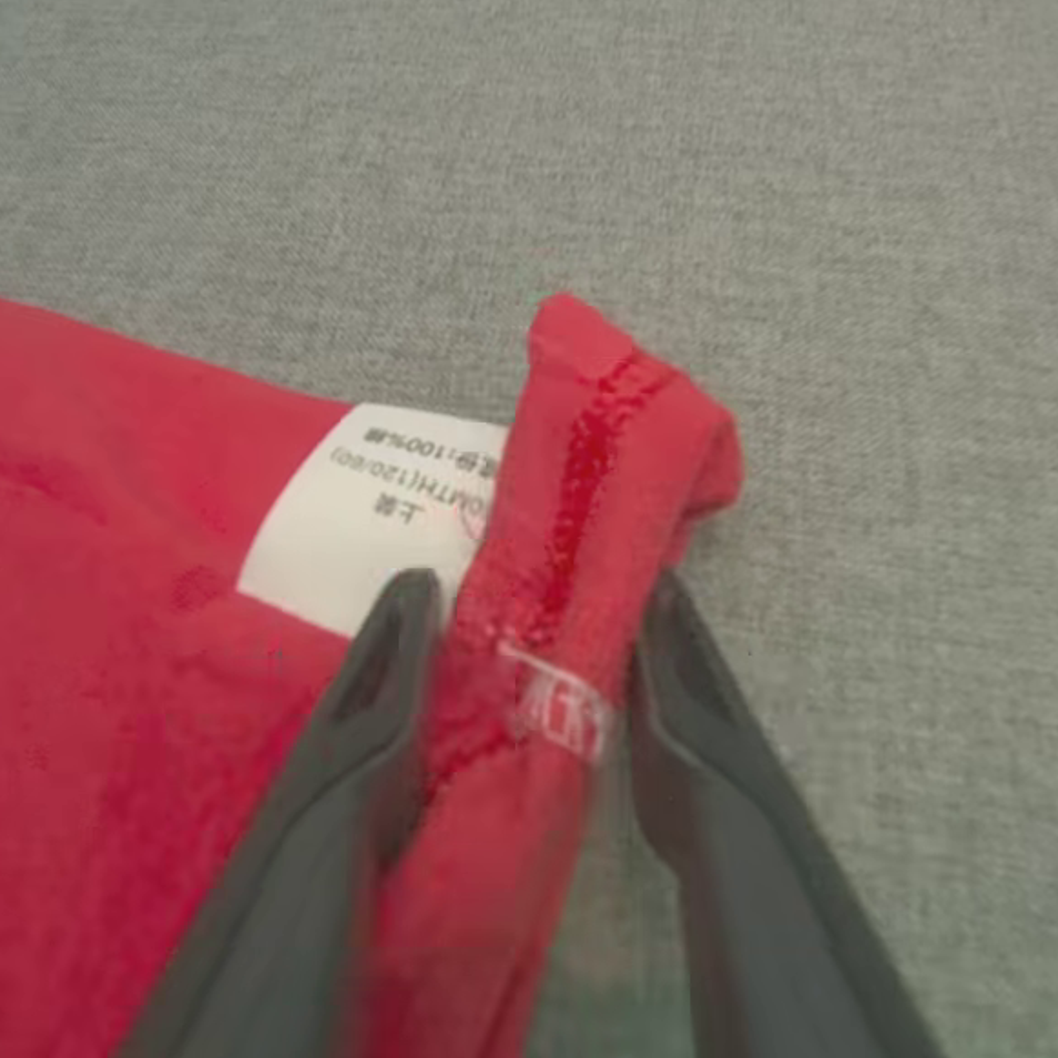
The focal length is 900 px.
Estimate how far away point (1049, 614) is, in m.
0.108
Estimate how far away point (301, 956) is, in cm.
6.0
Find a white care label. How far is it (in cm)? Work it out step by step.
Pixel: (381, 512)
Edges: (329, 628), (421, 412)
Size in pixels = √((421 − 329)² + (628 − 412)²) = 235 px
Actual size ≈ 2.8 cm
Distance = focal length × actual size ÷ size in pixels = 900 × 2.8 ÷ 235 = 10.7 cm
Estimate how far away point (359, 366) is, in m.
0.132
